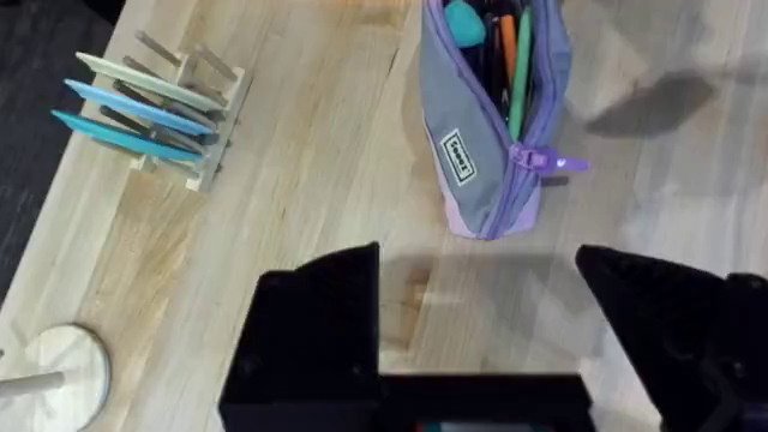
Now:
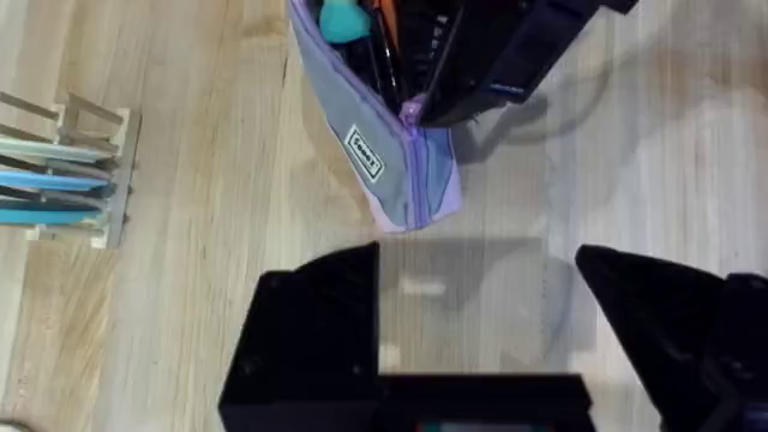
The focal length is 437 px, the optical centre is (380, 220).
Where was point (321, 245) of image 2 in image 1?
[392, 232]
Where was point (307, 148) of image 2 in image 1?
[399, 138]
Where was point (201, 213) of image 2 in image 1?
[287, 177]
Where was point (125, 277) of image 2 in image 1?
[208, 221]
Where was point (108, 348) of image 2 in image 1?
[180, 281]
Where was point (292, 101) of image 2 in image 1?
[393, 91]
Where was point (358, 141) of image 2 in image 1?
[455, 144]
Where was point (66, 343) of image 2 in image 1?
[144, 268]
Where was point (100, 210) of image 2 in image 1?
[200, 155]
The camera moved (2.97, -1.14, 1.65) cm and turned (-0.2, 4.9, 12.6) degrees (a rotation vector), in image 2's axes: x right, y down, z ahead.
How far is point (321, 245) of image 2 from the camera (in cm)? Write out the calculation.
In image 1: (392, 232)
Lens distortion: small
With the camera's turn undone = (392, 232) rotated by (0.2, -4.9, -12.6) degrees = (357, 232)
Parallax in x = 357 - 321 = 36 px
Pixels from centre = 357 - 380 = -23 px
Depth = (focal length * move right - pixels from centre * move ahead) / parallax = (437 * 2.97 - (-23) * 1.65) / 36 = (1297.89 - (-37.95)) / 36 = 1335.84 / 36 = 37.1 cm
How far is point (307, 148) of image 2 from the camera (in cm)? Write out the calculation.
In image 1: (399, 138)
Lens distortion: small
With the camera's turn undone = (399, 138) rotated by (0.2, -4.9, -12.6) degrees = (343, 138)
Parallax in x = 343 - 307 = 36 px
Pixels from centre = 343 - 380 = -37 px
Depth = (focal length * move right - pixels from centre * move ahead) / parallax = (437 * 2.97 - (-37) * 1.65) / 36 = (1297.89 - (-61.05)) / 36 = 1358.94 / 36 = 37.7 cm
